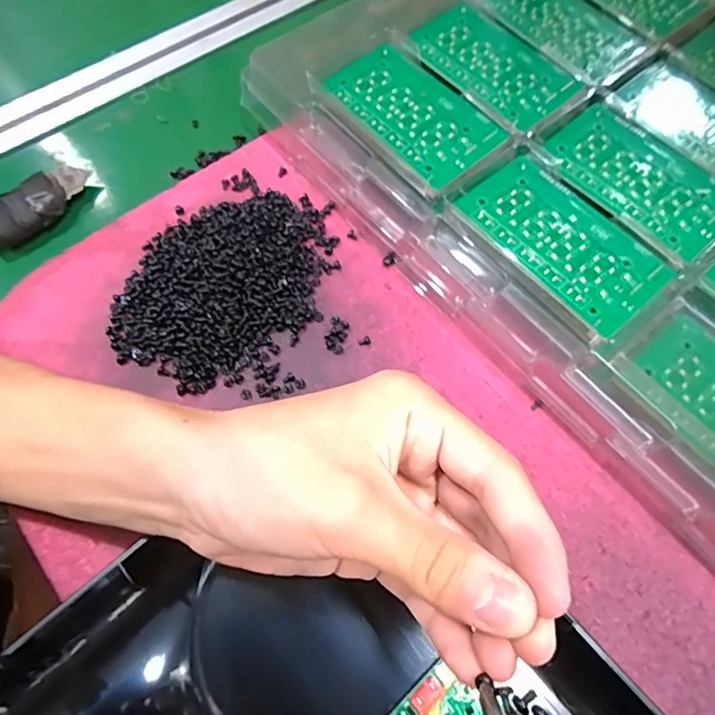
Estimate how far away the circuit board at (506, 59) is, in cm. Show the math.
Edge pixels: (430, 20), (555, 110)
True size: about 9.6 cm
Size in pixels = sqrt((555 - 430)^2 + (110 - 20)^2) = 154 px
Focal length: about 530 px
Depth = focal length * true size / size in pixels = 530 * 9.6 / 154 = 33.0 cm
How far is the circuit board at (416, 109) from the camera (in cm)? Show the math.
Edge pixels: (355, 60), (472, 165)
True size: about 9.3 cm
Size in pixels = sqrt((472 - 355)^2 + (165 - 60)^2) = 157 px
Depth = focal length * true size / size in pixels = 530 * 9.3 / 157 = 31.4 cm
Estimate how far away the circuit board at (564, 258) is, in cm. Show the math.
Edge pixels: (488, 177), (641, 309)
True size: about 10.6 cm
Size in pixels = sqrt((641 - 488)^2 + (309 - 177)^2) = 202 px
Depth = focal length * true size / size in pixels = 530 * 10.6 / 202 = 27.8 cm
